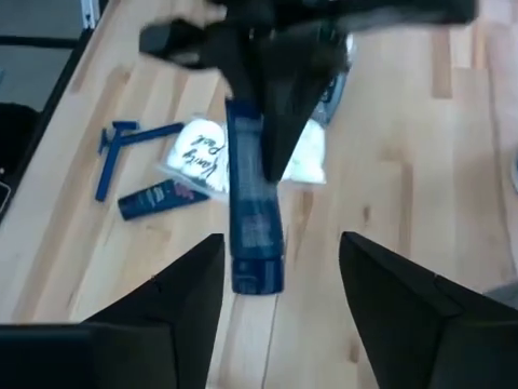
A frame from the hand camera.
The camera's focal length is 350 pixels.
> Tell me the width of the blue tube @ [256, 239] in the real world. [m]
0.027 metres
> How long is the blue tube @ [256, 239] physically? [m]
0.102 metres
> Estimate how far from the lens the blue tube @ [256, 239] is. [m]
0.183 metres
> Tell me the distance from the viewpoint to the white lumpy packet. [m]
0.414 metres
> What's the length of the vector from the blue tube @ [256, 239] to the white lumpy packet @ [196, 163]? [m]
0.248 metres
